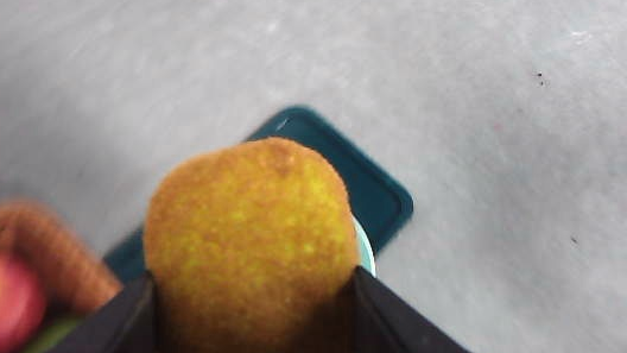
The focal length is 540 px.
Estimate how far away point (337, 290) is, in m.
0.113
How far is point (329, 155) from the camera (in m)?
0.534
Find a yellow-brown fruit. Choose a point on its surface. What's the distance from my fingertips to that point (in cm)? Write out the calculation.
Where the fingertips would meet: pixel (260, 284), depth ≈ 12.3 cm
Yellow-brown fruit: pixel (254, 279), depth ≈ 10.9 cm
Forward = object depth − fingertip depth = 10.9 − 12.3 = -1.4 cm
Right of the fingertips ≈ -0.1 cm
Down from the fingertips ≈ -0.4 cm
Total distance = √(forward² + right² + down²) = √((-1.4)² + (-0.1)² + (-0.4)²) = 1.5 cm
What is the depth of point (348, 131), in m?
0.552
